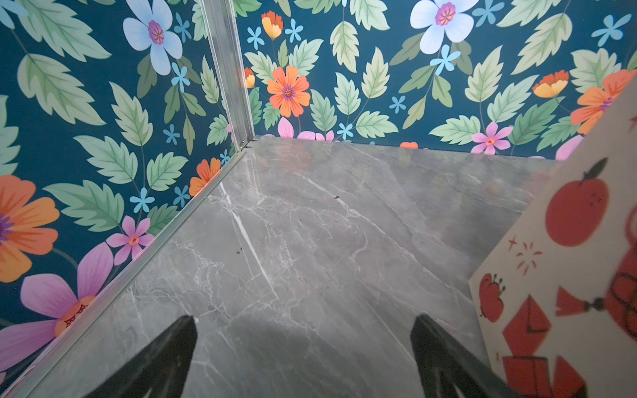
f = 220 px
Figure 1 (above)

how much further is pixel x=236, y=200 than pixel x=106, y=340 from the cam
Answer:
124 mm
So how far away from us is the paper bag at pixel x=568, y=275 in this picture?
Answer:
111 mm
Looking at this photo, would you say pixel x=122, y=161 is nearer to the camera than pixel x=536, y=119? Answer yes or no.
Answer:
yes
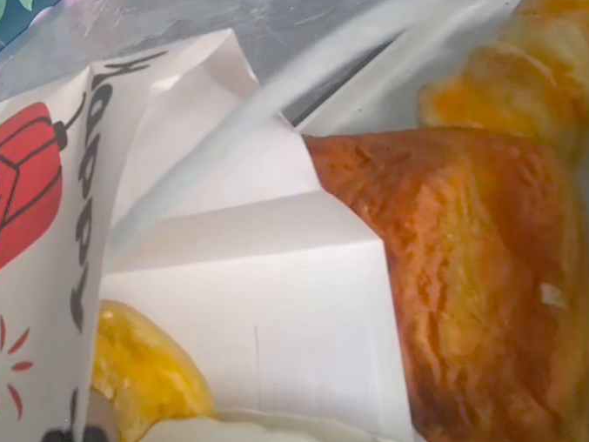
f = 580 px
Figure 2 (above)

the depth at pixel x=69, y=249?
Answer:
109 mm
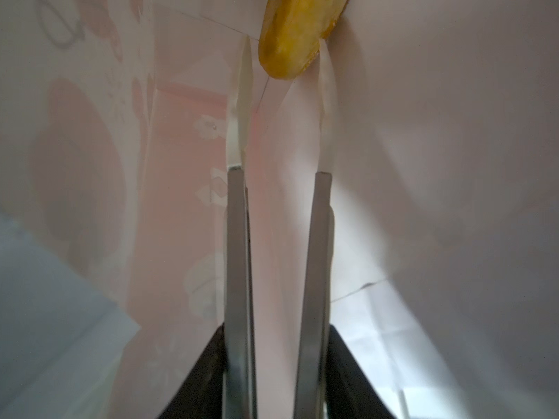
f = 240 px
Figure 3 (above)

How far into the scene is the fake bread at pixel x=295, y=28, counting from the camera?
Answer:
146 mm
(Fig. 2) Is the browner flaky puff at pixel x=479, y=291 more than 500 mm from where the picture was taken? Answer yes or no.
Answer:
no
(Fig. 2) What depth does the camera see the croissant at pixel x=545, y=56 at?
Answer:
280 mm
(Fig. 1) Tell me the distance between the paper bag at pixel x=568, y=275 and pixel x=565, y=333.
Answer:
26 mm
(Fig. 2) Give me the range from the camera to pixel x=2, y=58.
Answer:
413 mm
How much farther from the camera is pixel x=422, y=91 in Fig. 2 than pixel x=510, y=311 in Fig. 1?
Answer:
145 mm
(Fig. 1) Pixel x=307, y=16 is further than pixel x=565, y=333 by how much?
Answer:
253 mm
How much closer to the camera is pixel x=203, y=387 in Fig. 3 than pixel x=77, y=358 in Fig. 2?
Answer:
29 mm
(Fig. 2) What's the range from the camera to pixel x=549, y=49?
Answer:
281 mm
